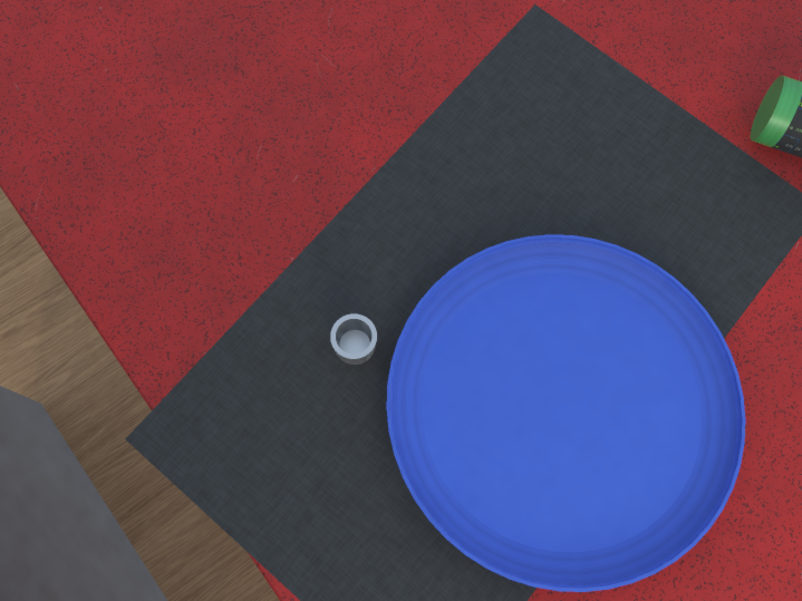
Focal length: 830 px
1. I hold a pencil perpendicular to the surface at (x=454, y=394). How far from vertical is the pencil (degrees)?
0°
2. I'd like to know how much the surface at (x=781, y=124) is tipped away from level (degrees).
53°
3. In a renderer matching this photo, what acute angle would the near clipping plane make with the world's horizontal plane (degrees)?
17°
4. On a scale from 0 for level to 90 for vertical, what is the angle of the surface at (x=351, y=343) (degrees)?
0°
